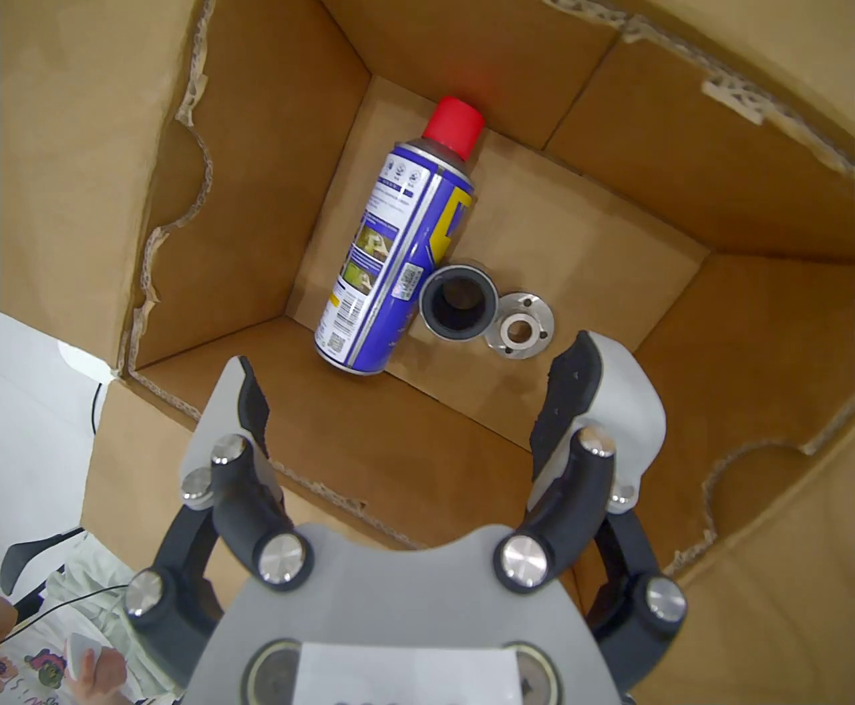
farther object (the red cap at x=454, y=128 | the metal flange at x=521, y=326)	metal flange
